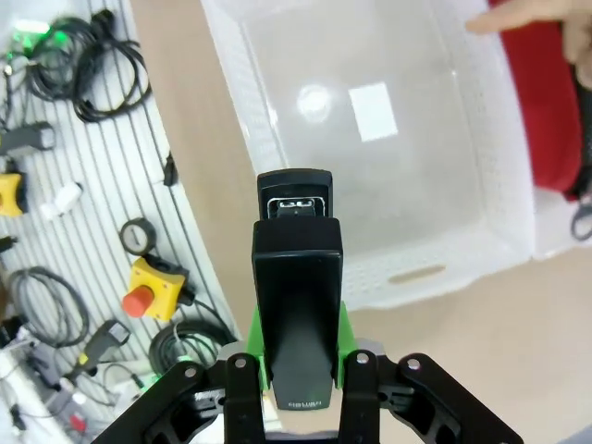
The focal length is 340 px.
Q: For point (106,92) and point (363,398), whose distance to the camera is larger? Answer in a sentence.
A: Point (106,92) is further away.
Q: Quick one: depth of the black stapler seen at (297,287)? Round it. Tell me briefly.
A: About 10 centimetres from the camera.
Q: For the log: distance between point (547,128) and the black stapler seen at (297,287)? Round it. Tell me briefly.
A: Around 28 centimetres.
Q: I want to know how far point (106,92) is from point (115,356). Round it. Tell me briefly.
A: Roughly 49 centimetres.
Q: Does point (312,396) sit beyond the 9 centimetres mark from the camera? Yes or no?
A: Yes.
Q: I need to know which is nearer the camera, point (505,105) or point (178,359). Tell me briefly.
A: point (505,105)
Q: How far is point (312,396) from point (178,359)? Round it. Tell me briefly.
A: Somewhere around 50 centimetres.
